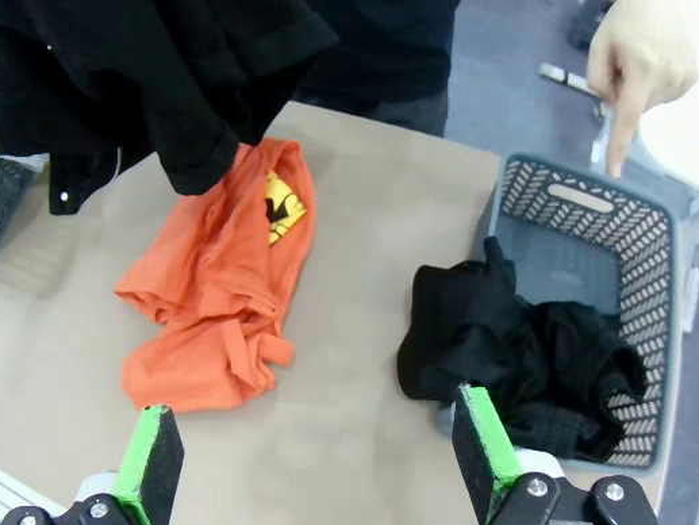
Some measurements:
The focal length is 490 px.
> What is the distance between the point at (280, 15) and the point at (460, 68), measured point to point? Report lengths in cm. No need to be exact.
I'd say 174 centimetres.
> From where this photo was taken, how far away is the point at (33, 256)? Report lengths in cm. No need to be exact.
Approximately 56 centimetres.
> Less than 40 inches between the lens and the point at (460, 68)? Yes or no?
no
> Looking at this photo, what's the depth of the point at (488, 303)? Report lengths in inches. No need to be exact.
I'd say 16 inches.
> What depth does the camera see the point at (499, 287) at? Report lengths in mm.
About 421 millimetres.
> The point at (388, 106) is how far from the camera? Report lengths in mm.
Depth: 813 millimetres.
